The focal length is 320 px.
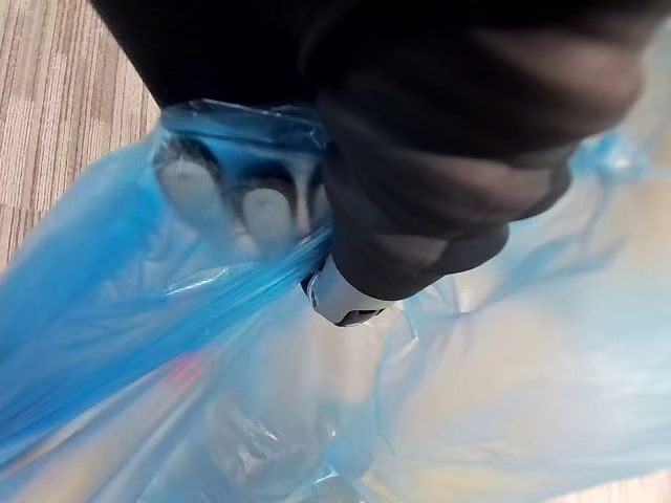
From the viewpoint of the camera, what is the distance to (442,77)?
0.259 ft

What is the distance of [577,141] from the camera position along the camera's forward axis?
0.205ft

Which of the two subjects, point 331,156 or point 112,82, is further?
point 112,82

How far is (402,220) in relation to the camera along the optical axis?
11.9 cm

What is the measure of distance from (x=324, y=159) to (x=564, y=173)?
7.0 cm

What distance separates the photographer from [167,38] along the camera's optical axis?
6.4 cm

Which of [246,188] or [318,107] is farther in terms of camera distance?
[246,188]

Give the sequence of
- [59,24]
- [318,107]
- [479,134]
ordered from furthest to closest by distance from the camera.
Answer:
[59,24] > [479,134] > [318,107]

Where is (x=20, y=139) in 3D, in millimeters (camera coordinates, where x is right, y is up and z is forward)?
(-455, 171, 439)

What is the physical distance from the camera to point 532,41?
0.220ft

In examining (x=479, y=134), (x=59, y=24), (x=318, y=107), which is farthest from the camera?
(x=59, y=24)

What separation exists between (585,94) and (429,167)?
5.1 cm

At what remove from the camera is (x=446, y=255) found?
10.0cm

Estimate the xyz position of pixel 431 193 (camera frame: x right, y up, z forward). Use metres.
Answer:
(0.029, 0.022, 0.104)

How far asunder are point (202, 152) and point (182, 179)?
3.3 cm

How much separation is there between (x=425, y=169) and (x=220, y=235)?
8.5cm

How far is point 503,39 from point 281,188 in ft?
0.234

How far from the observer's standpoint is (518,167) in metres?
0.075

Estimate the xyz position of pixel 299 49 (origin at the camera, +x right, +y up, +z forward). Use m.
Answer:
(-0.008, 0.036, 0.053)

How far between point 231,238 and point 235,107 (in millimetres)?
63

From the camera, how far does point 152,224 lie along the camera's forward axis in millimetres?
157

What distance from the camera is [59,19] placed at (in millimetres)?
478

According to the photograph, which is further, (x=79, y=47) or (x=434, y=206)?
(x=79, y=47)
